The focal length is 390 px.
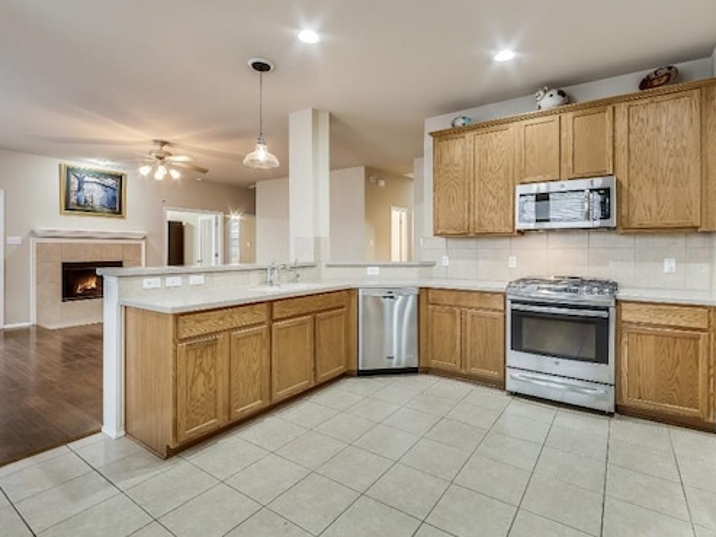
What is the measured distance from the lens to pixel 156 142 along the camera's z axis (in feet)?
17.6

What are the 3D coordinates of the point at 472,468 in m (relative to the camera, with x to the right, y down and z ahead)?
(0.65, 1.11, 2.20)

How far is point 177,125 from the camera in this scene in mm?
4738

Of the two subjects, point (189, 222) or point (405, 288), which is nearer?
point (405, 288)

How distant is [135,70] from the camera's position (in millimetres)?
3280

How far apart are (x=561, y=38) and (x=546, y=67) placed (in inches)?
17.2

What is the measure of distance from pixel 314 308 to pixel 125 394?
1440 millimetres

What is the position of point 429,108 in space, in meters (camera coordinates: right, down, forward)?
(0.76, -1.70, 4.04)

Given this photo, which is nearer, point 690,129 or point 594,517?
point 594,517

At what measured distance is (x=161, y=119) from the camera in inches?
179

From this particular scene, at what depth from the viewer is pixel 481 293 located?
11.3 ft

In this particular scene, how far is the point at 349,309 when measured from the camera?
376cm

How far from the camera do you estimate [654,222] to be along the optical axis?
2.85 m

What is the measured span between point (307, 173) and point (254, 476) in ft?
9.15

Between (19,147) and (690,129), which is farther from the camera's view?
(19,147)

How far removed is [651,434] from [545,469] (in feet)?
3.24

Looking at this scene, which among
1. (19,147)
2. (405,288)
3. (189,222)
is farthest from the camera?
(189,222)

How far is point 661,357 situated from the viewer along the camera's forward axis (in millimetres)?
2686

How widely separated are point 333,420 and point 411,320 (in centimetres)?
132

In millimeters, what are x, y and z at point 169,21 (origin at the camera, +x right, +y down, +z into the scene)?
(-1225, -1617, 2544)

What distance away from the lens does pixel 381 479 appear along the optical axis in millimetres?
2107

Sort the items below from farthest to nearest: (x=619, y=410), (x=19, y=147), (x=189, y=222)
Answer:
1. (x=189, y=222)
2. (x=19, y=147)
3. (x=619, y=410)

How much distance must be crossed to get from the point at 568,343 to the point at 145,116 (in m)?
4.85
